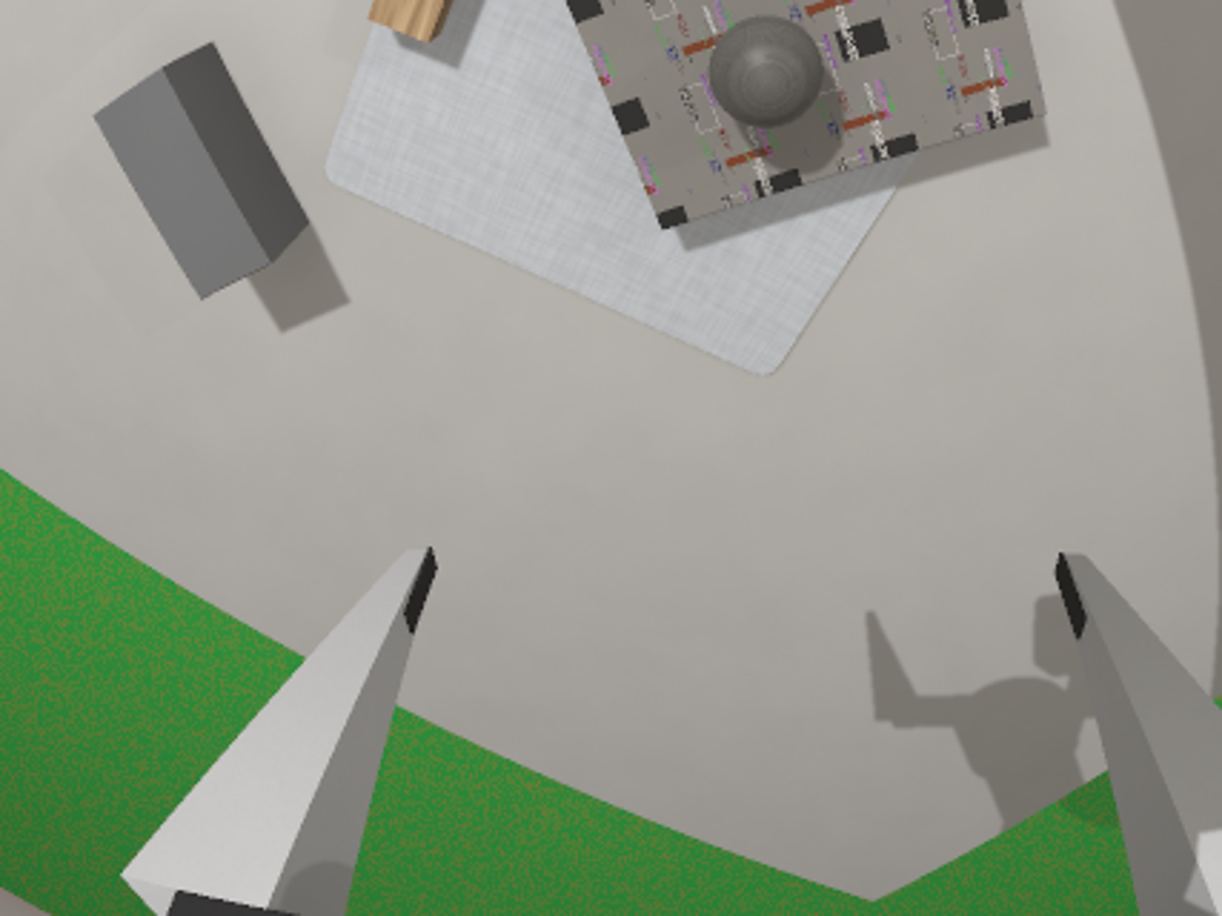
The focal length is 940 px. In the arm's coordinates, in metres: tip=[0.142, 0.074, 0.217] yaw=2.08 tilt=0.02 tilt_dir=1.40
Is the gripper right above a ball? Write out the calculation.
Ball: pixel (765, 72)
Spot straight below the gripper: (738, 118)
Error right in the picture ≈ 0.009 m
Error up in the picture ≈ 0.021 m
Picture right, in the arm's axes = (cos(yaw), sin(yaw)) = (cos(2.08), sin(2.08)) = (-0.487, 0.873)
Picture up, in the arm's axes = (-sin(yaw), cos(yaw)) = (-0.873, -0.487)
Move = error right × picture right + error up × picture up = 0.009 × (-0.487, 0.873) + 0.021 × (-0.873, -0.487) = (-0.023, -0.002) m
Target = tip + move = (0.142, 0.074) + (-0.023, -0.002) = (0.119, 0.072) m
Length of the move = √((-0.023)² + (-0.002)²) = 0.023 m
Lined up (within 0.02 m)? 0.023 ≥ 0.02, so no
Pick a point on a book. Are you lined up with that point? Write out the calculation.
Book: pixel (871, 10)
Spot straight below the gripper: (738, 118)
Error right in the picture ≈ 0.053 m
Error up in the picture ≈ 0.038 m
Picture right, in the arm's axes = (cos(yaw), sin(yaw)) = (cos(2.08), sin(2.08)) = (-0.487, 0.873)
Picture up, in the arm's axes = (-sin(yaw), cos(yaw)) = (-0.873, -0.487)
Move = error right × picture right + error up × picture up = 0.053 × (-0.487, 0.873) + 0.038 × (-0.873, -0.487) = (-0.059, 0.028) m
Target = tip + move = (0.142, 0.074) + (-0.059, 0.028) = (0.083, 0.102) m
Length of the move = √((-0.059)² + 0.028²) = 0.065 m
Lined up (within 0.02 m)? 0.065 ≥ 0.02, so no
